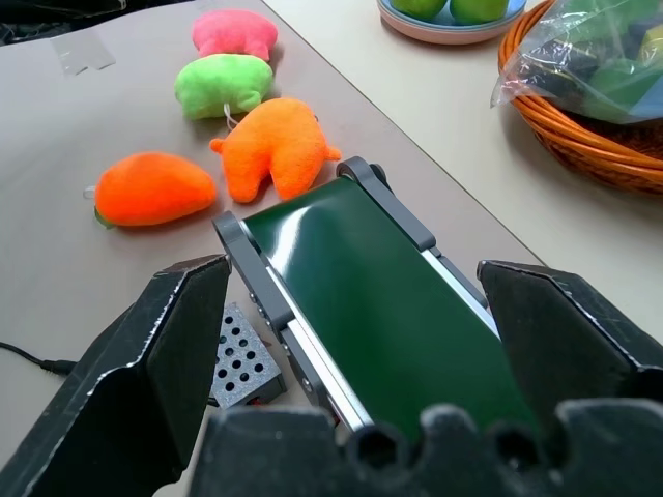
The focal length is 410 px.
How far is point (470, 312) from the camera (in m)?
0.22
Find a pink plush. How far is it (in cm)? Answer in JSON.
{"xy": [235, 31], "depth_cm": 45.5}
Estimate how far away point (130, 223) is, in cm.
32.4
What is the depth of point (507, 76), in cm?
33.7
